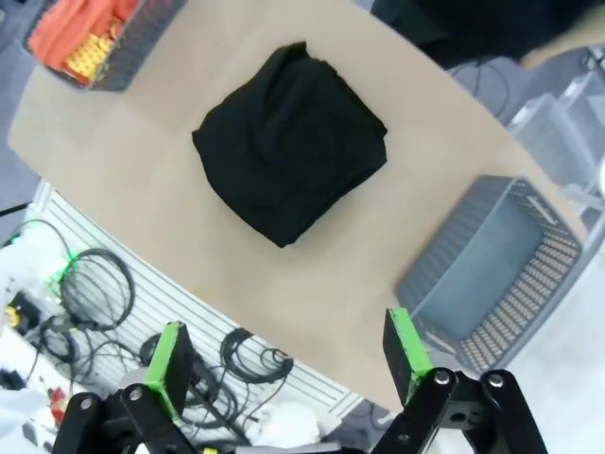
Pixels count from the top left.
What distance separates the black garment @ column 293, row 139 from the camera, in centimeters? about 48.3 cm
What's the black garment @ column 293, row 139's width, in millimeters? about 257 mm
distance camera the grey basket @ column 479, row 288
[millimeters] about 607 mm
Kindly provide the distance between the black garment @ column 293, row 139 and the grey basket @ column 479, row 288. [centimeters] about 45.1 cm
